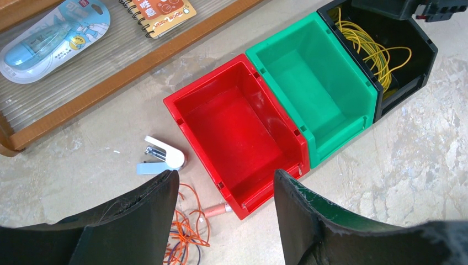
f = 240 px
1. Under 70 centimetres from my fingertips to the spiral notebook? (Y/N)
Y.
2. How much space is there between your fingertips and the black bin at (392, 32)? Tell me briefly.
38 centimetres.
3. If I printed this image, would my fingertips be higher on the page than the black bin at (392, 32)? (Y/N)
N.
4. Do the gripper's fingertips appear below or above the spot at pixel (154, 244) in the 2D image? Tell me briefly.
The gripper's fingertips appear above the spot at pixel (154, 244) in the 2D image.
